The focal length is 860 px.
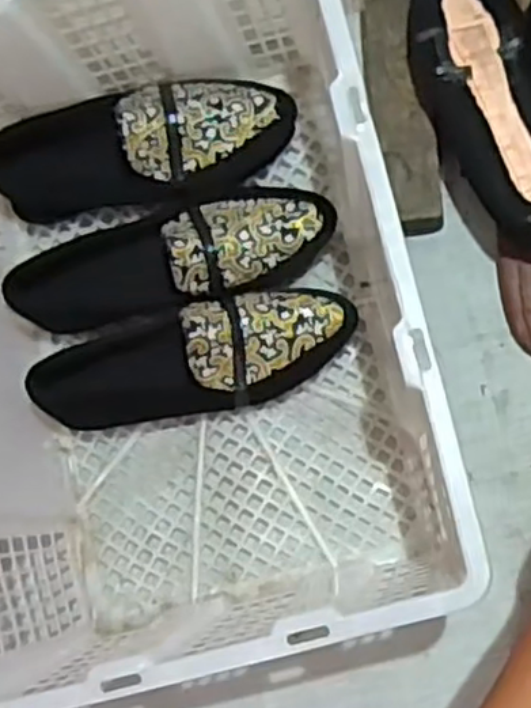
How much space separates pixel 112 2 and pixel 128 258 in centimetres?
19.7

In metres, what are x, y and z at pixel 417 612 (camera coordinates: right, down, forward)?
(0.090, 0.153, 0.492)

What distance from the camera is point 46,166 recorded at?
882mm

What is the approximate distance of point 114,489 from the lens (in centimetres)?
71.9

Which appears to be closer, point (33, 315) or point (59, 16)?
point (59, 16)

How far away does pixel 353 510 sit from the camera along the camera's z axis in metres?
0.667

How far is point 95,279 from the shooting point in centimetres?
74.1

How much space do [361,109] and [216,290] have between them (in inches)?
7.53

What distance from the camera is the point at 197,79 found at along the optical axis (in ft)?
2.316

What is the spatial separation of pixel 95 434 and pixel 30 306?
11.4 centimetres

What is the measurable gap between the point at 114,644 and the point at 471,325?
37.8 centimetres

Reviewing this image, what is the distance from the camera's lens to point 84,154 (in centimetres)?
90.1

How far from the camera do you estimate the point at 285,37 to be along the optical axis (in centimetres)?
71.2

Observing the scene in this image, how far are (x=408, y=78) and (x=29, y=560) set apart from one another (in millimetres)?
475

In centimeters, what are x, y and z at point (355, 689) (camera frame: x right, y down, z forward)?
(7.1, 26.2, 65.0)

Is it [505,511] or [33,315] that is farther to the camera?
[33,315]

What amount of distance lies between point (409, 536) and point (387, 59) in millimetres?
377

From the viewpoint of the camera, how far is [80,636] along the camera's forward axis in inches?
27.14

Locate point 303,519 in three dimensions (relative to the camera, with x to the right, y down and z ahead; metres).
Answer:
(0.032, 0.133, 0.676)

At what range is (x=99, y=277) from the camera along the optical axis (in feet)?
2.436
